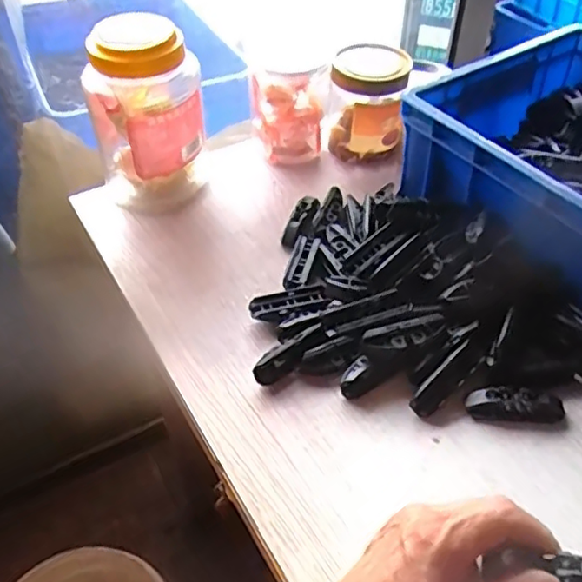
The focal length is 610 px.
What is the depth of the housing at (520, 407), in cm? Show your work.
Edge pixels: (464, 403), (564, 407)
Physical size ≈ 7.5 cm
Size in the image = √((564 - 464)² + (407 - 403)²) = 100 px
Depth = focal length × physical size / size in the image = 610 × 7.5 / 100 = 45.8 cm
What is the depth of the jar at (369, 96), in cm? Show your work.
Edge pixels: (368, 43), (368, 163)
Physical size ≈ 13.3 cm
Size in the image = 163 - 43 = 120 px
Depth = focal length × physical size / size in the image = 610 × 13.3 / 120 = 67.6 cm
